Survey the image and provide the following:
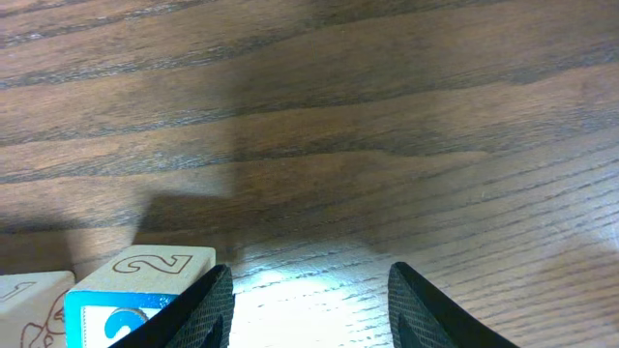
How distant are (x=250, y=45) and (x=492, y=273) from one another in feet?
0.369

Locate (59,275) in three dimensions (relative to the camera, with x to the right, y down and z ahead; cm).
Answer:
(-8.1, 3.4, 10.2)

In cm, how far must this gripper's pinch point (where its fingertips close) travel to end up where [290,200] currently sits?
2.8

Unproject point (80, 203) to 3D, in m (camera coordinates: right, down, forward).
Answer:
(-0.075, 0.010, 0.103)

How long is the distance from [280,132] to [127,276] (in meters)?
0.059

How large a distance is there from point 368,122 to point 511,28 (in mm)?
53

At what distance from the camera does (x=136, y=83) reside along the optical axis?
0.098 meters

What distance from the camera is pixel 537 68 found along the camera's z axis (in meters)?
0.100

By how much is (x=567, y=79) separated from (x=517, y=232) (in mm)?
53

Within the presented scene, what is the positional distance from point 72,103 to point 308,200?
0.081 metres

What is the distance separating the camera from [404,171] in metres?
0.104

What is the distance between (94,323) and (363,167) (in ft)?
0.280

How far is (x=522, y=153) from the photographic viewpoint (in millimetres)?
104

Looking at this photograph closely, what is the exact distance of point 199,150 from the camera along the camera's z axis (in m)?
0.102

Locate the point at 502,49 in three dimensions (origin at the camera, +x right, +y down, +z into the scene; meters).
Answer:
(0.062, -0.039, 0.099)

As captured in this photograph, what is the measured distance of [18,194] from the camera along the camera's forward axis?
4.03 inches

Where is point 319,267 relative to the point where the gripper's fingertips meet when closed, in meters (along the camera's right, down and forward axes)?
(0.005, -0.002, 0.013)

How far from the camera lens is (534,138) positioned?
0.339 feet

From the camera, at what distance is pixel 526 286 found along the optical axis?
11.1 cm

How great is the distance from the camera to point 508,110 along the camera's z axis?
0.334 feet

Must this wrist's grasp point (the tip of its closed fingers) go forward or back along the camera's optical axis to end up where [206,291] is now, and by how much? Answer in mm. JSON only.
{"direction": "back", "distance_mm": 18}

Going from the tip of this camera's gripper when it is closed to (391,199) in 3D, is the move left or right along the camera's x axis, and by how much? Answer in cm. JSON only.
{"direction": "right", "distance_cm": 2.9}
